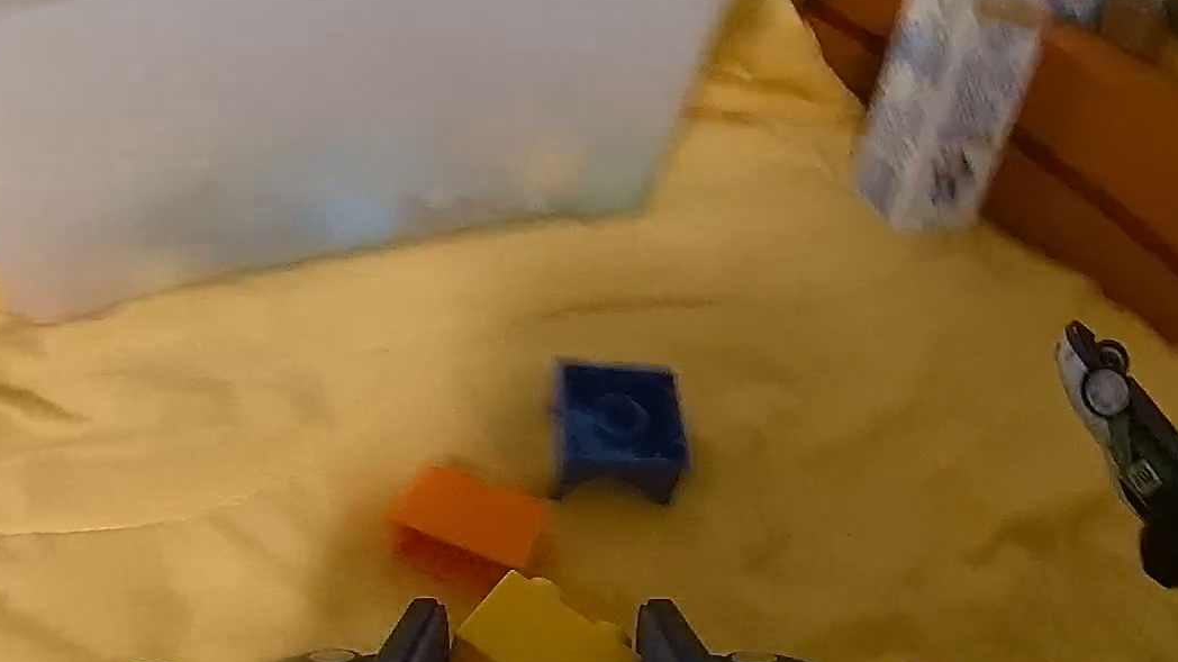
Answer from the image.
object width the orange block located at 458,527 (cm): 3.2
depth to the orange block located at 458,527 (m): 0.182
